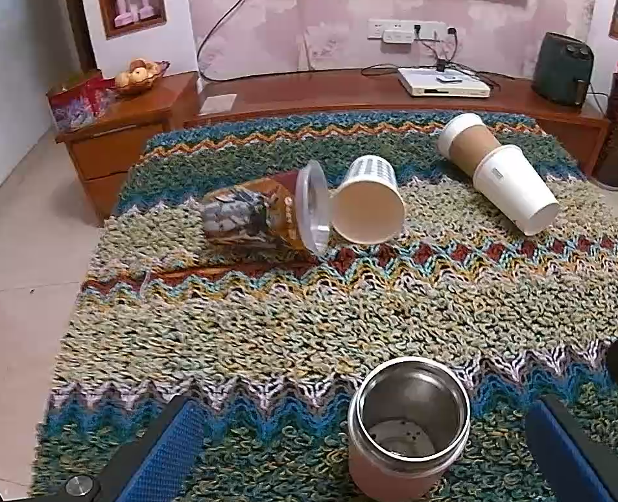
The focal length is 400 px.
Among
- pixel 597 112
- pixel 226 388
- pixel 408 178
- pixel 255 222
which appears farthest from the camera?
pixel 597 112

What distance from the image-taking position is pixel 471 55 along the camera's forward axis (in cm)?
152.3

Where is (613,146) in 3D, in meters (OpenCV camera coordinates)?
(1.342, -0.514, 1.374)

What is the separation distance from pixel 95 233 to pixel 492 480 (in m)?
1.65

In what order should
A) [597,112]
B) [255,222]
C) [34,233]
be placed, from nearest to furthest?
1. [255,222]
2. [597,112]
3. [34,233]

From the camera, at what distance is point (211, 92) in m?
1.53

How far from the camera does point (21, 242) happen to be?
1.54m

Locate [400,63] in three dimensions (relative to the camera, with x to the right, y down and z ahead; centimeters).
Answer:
(37.2, -82.4, 157.4)

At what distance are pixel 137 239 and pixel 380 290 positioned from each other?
27.7cm

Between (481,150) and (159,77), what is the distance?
1.35 m

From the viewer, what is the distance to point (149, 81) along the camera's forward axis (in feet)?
4.28

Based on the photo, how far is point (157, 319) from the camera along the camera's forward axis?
347 mm

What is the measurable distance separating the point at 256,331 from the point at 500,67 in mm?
1775

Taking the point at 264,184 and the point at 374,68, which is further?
the point at 374,68

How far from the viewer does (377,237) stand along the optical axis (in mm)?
379

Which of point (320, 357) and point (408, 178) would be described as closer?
point (320, 357)

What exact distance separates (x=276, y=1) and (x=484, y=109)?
0.92m

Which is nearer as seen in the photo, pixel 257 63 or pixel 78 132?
pixel 78 132

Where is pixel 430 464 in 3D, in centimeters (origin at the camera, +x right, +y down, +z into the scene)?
(5.5, 9.9, 16.0)

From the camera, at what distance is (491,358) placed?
28.9 cm

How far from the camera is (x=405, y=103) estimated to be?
51.86 inches

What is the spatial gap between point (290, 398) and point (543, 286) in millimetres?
254

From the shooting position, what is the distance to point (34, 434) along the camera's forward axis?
0.89 m
